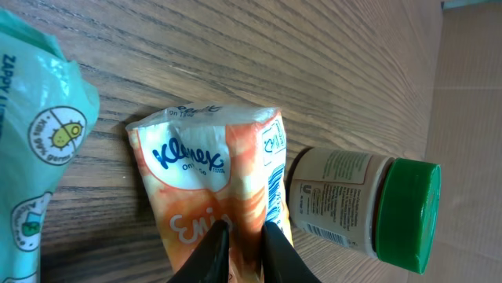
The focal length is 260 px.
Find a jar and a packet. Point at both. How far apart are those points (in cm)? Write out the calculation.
Jar: at (363, 196), depth ≈ 14.8 cm
Packet: at (209, 145), depth ≈ 8.5 cm
Gap across the image ≈ 8.6 cm
Depth gap = 14.8 - 8.5 = 6.3 cm
Straight-line distance = sqrt(gap across the image^2 + depth gap^2) = sqrt(8.6^2 + 6.3^2) = 10.7 cm
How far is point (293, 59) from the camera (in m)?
0.176
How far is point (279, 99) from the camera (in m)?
0.169
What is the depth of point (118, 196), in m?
0.098
